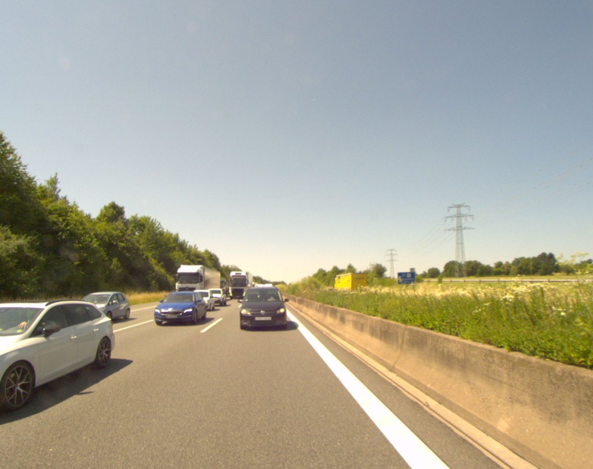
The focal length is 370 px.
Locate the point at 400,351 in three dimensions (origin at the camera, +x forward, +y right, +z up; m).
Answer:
(6.77, 1.86, -2.13)

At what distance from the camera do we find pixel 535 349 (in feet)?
12.9

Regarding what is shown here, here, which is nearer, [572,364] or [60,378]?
[572,364]

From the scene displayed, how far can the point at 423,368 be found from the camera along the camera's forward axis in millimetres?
5795

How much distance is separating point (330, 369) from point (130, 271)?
49.2 meters

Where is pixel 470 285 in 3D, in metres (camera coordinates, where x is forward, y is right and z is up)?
(50.03, 21.98, -6.82)

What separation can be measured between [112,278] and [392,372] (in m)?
43.6

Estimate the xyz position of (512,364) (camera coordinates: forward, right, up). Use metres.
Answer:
(3.98, 2.23, -1.37)

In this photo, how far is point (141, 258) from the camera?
5747 centimetres

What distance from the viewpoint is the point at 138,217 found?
6931 centimetres

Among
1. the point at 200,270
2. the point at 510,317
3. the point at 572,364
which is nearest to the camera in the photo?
the point at 572,364

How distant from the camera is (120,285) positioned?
44.8 m

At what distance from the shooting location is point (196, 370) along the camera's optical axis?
7.17m

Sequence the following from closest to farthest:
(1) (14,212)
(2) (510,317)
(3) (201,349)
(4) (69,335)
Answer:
(2) (510,317) → (4) (69,335) → (3) (201,349) → (1) (14,212)

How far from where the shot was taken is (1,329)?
18.2 feet

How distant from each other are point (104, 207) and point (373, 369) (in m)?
59.5

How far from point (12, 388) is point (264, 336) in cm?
878

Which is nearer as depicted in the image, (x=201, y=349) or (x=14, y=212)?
(x=201, y=349)

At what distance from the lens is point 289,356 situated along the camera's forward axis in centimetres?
875

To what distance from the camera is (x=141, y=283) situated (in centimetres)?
5257

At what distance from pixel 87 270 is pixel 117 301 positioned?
1793 cm

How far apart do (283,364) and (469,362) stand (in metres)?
4.31
